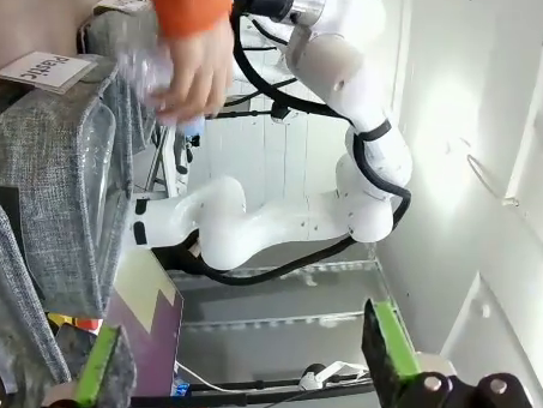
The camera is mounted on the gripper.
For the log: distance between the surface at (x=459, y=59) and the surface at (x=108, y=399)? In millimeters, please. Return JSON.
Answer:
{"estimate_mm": 2813}
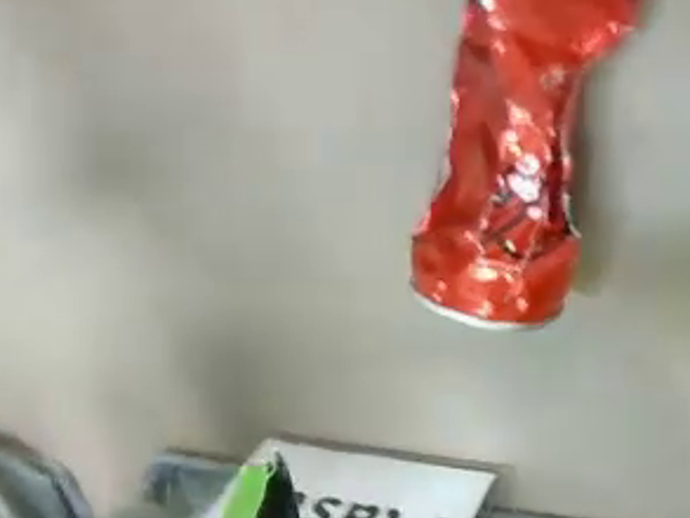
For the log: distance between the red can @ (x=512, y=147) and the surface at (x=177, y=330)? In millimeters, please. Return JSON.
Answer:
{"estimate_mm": 210}
